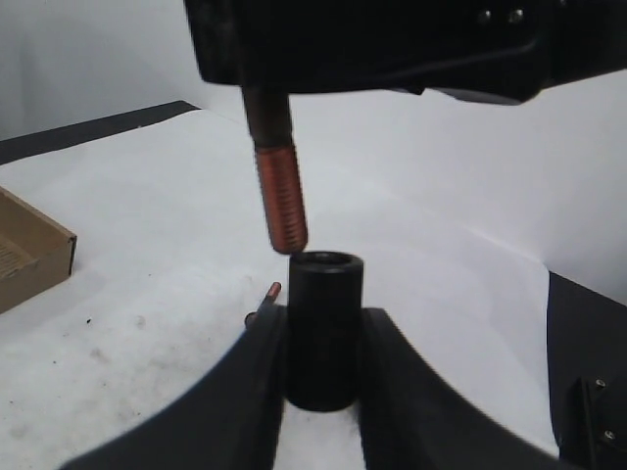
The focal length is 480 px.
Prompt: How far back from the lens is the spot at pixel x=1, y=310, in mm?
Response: 351 millimetres.

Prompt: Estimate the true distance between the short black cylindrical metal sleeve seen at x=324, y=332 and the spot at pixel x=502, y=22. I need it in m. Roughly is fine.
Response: 0.08 metres.

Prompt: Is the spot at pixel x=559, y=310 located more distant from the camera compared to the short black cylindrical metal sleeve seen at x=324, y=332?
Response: Yes.

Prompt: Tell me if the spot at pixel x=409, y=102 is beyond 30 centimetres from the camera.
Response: Yes.

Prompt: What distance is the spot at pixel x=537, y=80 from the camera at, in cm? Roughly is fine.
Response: 11 centimetres.

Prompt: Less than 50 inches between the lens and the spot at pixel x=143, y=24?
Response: Yes.

